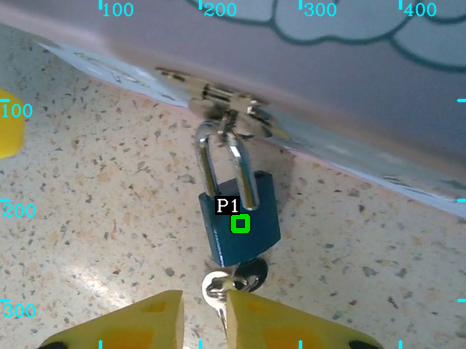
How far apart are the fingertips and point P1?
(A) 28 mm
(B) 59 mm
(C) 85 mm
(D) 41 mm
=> A
